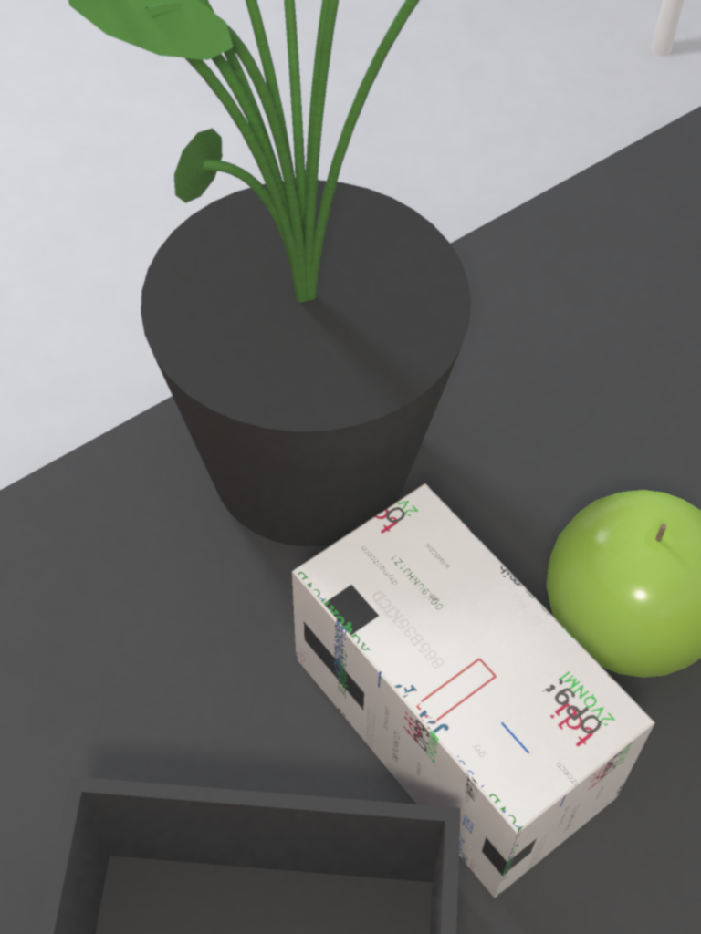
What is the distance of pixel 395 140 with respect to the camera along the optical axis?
1786 mm

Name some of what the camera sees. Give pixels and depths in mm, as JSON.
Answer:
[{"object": "box", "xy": [465, 684], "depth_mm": 498}]

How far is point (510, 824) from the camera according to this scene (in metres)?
0.469

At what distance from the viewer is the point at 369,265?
557 millimetres

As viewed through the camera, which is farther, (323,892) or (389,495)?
(389,495)

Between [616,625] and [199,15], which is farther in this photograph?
[616,625]

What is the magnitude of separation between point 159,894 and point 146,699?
8.5cm

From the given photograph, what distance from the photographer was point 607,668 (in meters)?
0.563

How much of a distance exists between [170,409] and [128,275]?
1.021 meters

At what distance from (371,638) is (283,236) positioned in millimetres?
156

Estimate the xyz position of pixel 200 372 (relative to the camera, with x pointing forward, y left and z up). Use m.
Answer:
(0.525, 0.059, 0.037)

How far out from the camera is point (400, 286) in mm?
551

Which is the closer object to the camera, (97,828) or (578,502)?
(97,828)

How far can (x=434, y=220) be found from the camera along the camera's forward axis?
1.706 m

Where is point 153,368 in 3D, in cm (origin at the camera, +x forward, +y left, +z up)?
(156.9, 23.0, 11.6)

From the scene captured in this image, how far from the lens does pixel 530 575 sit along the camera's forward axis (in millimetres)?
615

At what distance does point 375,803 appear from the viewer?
18.75 inches

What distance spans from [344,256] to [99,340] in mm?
1074
